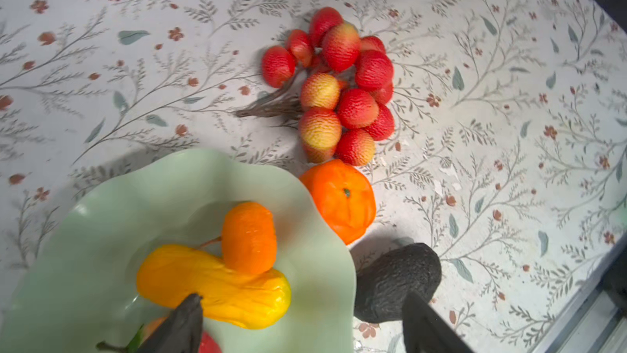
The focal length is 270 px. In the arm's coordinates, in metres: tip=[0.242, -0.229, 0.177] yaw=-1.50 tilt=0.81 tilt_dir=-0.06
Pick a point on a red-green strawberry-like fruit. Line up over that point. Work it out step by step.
Red-green strawberry-like fruit: at (278, 61)
Spot straight below the gripper: (277, 280)
Error right in the picture ≈ -0.004 m
Error up in the picture ≈ 0.191 m
Picture right, in the arm's axes = (cos(yaw), sin(yaw)) = (cos(-1.50), sin(-1.50)) = (0.071, -0.997)
Picture up, in the arm's axes = (-sin(yaw), cos(yaw)) = (0.997, 0.071)
Move = error right × picture right + error up × picture up = -0.004 × (0.071, -0.997) + 0.191 × (0.997, 0.071) = (0.190, 0.018) m
Goal = tip + move = (0.242, -0.229) + (0.190, 0.018) = (0.432, -0.211) m
Length of the move = √(0.190² + 0.018²) = 0.191 m
Lined up already (within 0.02 m)? 0.191 ≥ 0.02, so no
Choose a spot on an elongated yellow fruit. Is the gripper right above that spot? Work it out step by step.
Elongated yellow fruit: at (247, 301)
Spot straight below the gripper: (277, 280)
Error right in the picture ≈ -0.023 m
Error up in the picture ≈ -0.013 m
Picture right, in the arm's axes = (cos(yaw), sin(yaw)) = (cos(-1.50), sin(-1.50)) = (0.071, -0.997)
Picture up, in the arm's axes = (-sin(yaw), cos(yaw)) = (0.997, 0.071)
Move = error right × picture right + error up × picture up = -0.023 × (0.071, -0.997) + (-0.013) × (0.997, 0.071) = (-0.015, 0.022) m
Goal = tip + move = (0.242, -0.229) + (-0.015, 0.022) = (0.227, -0.207) m
Length of the move = √((-0.015)² + 0.022²) = 0.027 m
Lined up (within 0.02 m)? 0.027 ≥ 0.02, so no
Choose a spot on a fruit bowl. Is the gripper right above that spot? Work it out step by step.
Fruit bowl: at (76, 304)
Spot straight below the gripper: (277, 280)
Error right in the picture ≈ -0.142 m
Error up in the picture ≈ -0.013 m
Picture right, in the arm's axes = (cos(yaw), sin(yaw)) = (cos(-1.50), sin(-1.50)) = (0.071, -0.997)
Picture up, in the arm's axes = (-sin(yaw), cos(yaw)) = (0.997, 0.071)
Move = error right × picture right + error up × picture up = -0.142 × (0.071, -0.997) + (-0.013) × (0.997, 0.071) = (-0.023, 0.141) m
Goal = tip + move = (0.242, -0.229) + (-0.023, 0.141) = (0.219, -0.088) m
Length of the move = √((-0.023)² + 0.141²) = 0.143 m
Lined up (within 0.02 m)? 0.143 ≥ 0.02, so no
